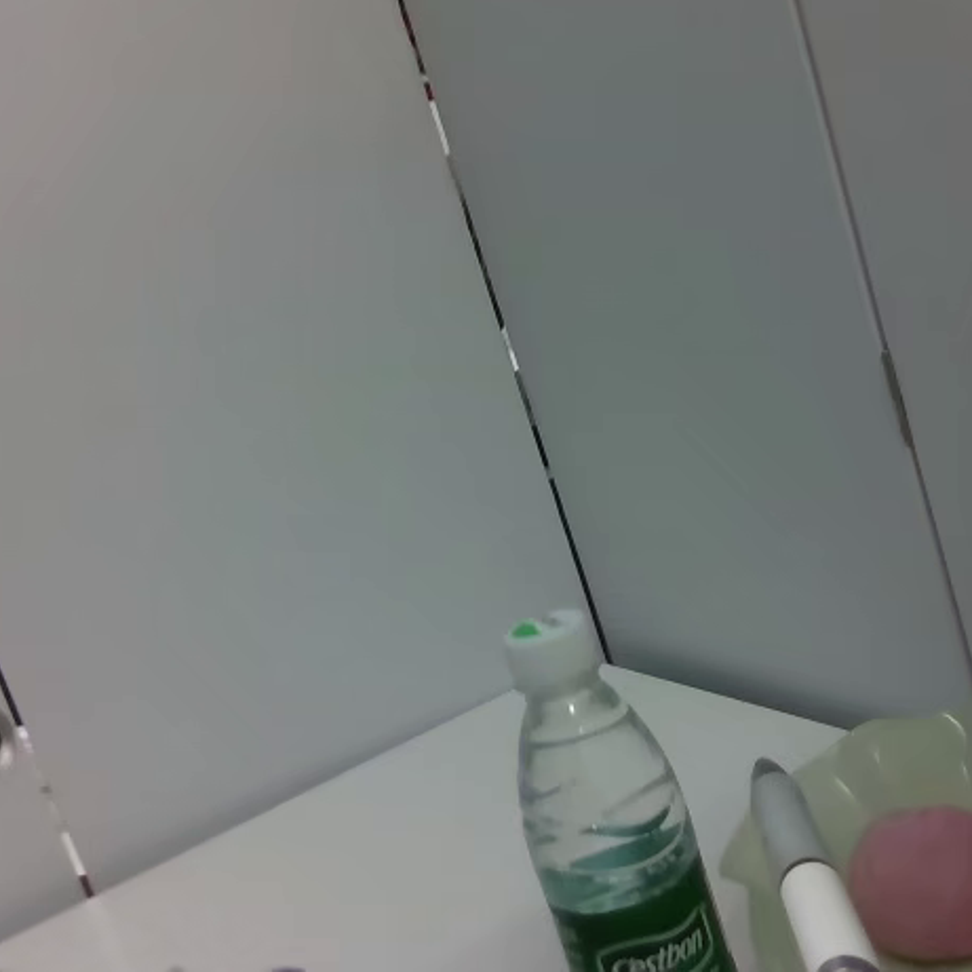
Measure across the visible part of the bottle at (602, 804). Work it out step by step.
Physical size ≈ 5.7 cm
Edge pixels: (523, 828), (677, 782)
Size in the image = √((677 - 523)² + (828 - 782)²) = 161 px
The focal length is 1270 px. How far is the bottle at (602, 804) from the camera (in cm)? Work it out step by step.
Depth = focal length · physical size / size in the image = 1270 · 5.7 / 161 = 45.0 cm
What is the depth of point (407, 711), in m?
0.91
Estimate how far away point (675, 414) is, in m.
0.77
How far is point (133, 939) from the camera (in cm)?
73.7
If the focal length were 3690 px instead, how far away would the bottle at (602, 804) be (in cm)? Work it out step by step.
Depth = focal length · physical size / size in the image = 3690 · 5.7 / 161 = 130.6 cm
